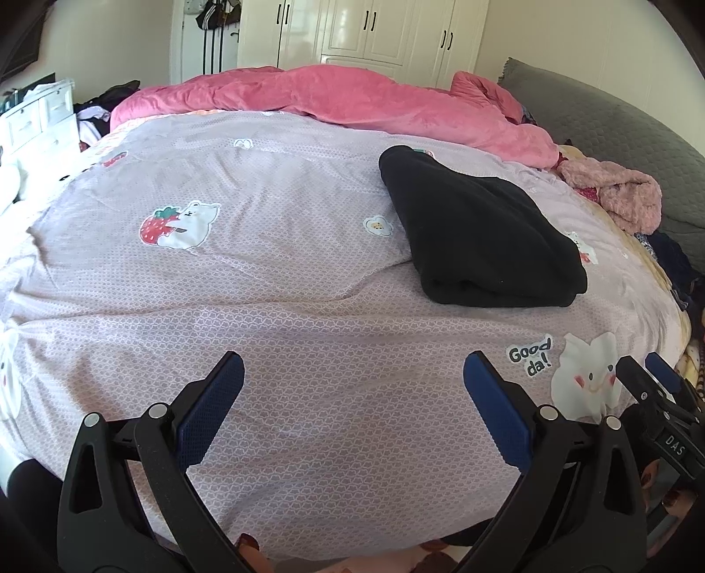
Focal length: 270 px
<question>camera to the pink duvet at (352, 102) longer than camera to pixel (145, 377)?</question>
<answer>yes</answer>
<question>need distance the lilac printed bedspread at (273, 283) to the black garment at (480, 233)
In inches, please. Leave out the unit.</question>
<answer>6.9</answer>
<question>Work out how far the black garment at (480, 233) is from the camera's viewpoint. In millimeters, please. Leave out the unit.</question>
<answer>213</answer>
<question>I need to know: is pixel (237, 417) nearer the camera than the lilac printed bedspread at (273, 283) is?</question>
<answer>yes</answer>
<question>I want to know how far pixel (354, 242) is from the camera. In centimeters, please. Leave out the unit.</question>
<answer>26.8</answer>
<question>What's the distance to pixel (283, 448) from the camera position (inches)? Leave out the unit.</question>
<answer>4.7</answer>
